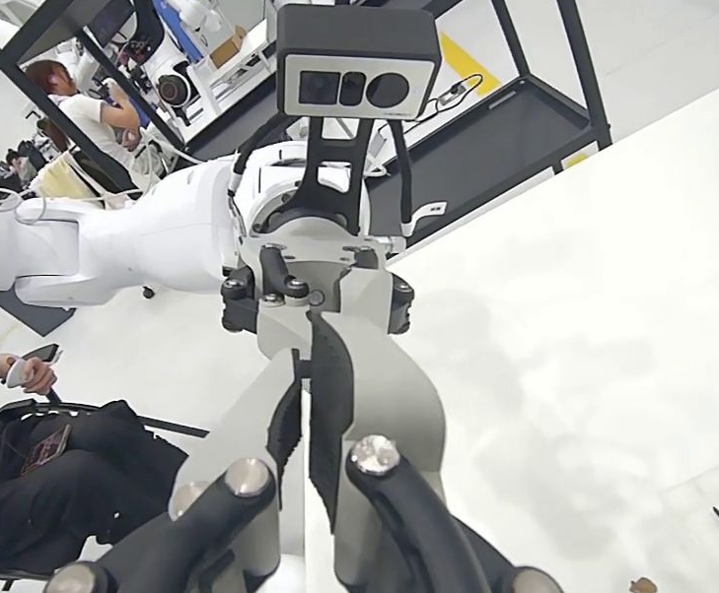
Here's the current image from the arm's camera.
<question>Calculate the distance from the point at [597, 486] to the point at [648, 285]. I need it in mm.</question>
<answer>176 millimeters.</answer>
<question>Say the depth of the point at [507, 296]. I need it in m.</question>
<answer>0.474 meters.</answer>
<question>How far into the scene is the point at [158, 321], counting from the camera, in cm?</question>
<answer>209.0 centimeters.</answer>
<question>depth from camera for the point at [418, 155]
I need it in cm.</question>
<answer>109.9 centimeters.</answer>
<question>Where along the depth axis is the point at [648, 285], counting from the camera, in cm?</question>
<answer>40.4 centimeters.</answer>
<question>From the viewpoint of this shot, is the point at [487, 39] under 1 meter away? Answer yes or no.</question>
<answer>No.</answer>
